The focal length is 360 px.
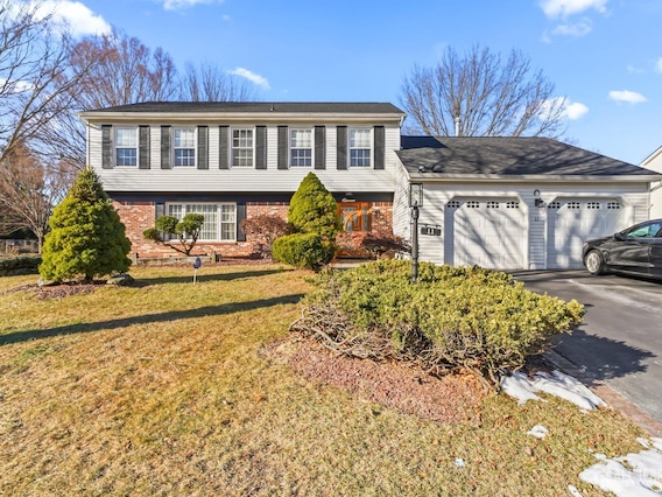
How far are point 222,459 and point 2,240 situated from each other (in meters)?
26.6

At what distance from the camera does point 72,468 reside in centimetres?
216

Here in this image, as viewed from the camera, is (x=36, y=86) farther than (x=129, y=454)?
Yes

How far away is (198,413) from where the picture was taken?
8.98 feet

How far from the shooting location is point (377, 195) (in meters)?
13.1

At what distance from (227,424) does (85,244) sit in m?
6.20

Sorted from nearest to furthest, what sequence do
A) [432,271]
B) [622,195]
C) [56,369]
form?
[56,369], [432,271], [622,195]

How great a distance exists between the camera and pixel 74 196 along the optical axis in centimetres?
757

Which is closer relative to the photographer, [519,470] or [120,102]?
[519,470]

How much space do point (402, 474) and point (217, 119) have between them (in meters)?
13.2

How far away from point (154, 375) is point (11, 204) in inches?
777

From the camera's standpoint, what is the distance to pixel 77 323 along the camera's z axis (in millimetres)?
5078

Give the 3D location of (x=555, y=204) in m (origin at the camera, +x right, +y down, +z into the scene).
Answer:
(6.26, -1.22, 9.92)

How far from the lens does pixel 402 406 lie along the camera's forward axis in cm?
284

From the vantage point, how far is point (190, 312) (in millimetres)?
5648

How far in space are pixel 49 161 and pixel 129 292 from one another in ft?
55.9

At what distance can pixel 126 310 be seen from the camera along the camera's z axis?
18.7 feet

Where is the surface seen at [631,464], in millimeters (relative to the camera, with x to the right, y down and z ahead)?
(1853, 1334, 2180)

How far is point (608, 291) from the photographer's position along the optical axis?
6.65 m

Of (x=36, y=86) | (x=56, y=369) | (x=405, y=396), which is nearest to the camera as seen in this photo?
(x=405, y=396)

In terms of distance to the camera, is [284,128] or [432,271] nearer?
[432,271]

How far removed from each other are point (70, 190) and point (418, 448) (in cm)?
825

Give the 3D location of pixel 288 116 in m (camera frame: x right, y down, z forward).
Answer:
(-1.48, -4.65, 12.86)
